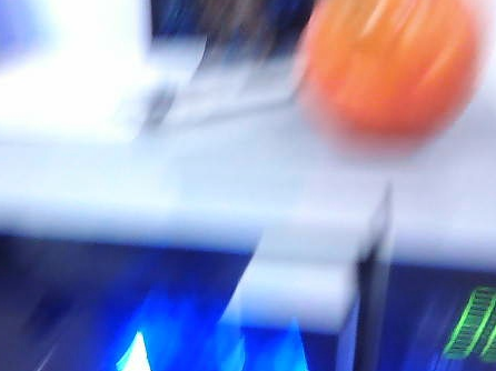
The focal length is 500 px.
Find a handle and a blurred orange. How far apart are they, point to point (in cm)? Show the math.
Handle: at (294, 312), depth ≈ 15.5 cm
Blurred orange: at (388, 51), depth ≈ 18.8 cm
Offset across the image ≈ 10.0 cm
Depth offset = 18.8 - 15.5 = 3.3 cm
Straight-line distance = √(offset across the image² + depth offset²) = √(10.0² + 3.3²) = 10.5 cm
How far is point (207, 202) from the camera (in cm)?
19.9
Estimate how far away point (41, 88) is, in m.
0.383
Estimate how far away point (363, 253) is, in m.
0.163
